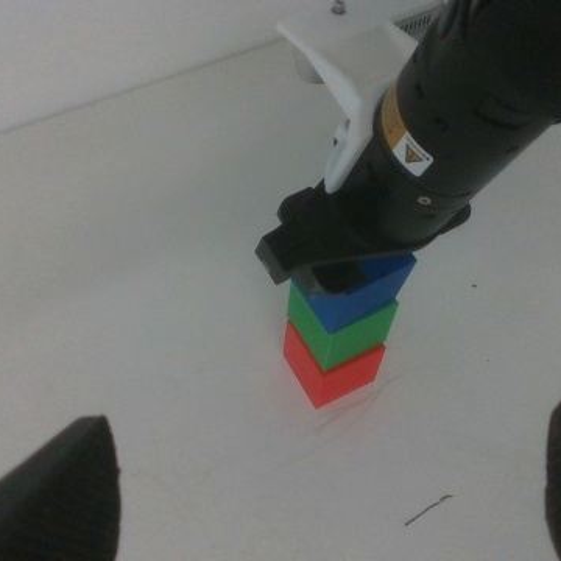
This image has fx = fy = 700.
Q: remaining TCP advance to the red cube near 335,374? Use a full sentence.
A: The forward distance from the fingertips along the approach axis to the red cube near 335,374 is 31.9 centimetres.
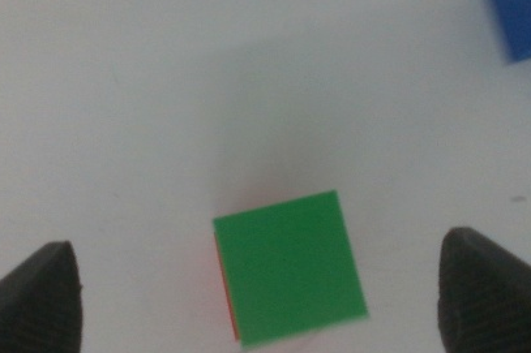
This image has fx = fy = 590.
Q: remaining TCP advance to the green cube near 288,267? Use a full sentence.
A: The forward distance from the fingertips along the approach axis to the green cube near 288,267 is 7.5 centimetres.
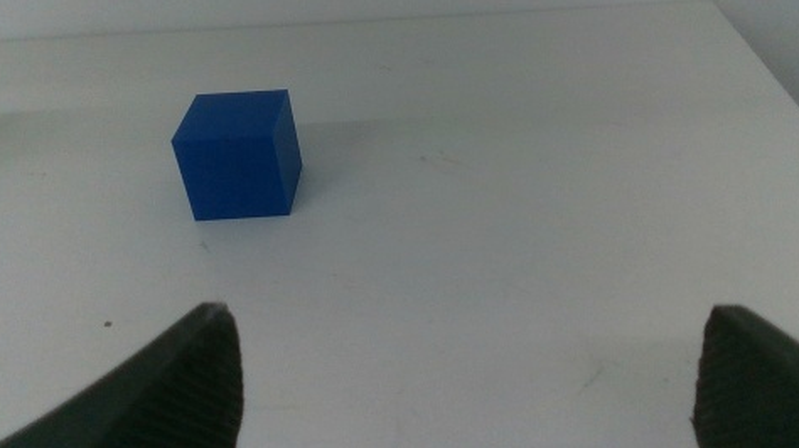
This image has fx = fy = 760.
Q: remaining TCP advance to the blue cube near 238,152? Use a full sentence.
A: The forward distance from the fingertips along the approach axis to the blue cube near 238,152 is 26.2 centimetres.
